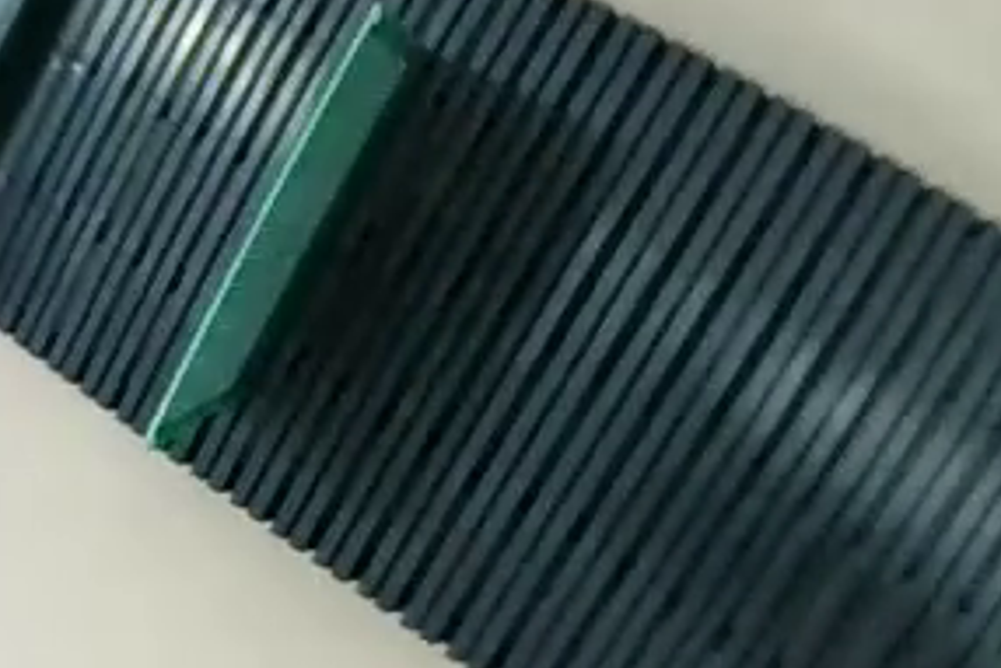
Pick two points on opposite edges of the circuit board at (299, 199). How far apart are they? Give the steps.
Physical size: about 13.5 cm
Endpoints: (165, 448), (394, 24)
Size in pixels = sqrt((394 - 165)^2 + (448 - 24)^2) = 482 px
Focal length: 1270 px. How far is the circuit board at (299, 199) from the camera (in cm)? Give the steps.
Distance from the camera = focal length * physical size / size in pixels = 1270 * 13.5 / 482 = 35.6 cm
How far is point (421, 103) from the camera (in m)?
0.349
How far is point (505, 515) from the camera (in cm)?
34.3
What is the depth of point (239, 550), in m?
0.388
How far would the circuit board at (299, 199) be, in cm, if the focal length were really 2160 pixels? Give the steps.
Distance from the camera = focal length * physical size / size in pixels = 2160 * 13.5 / 482 = 60.5 cm
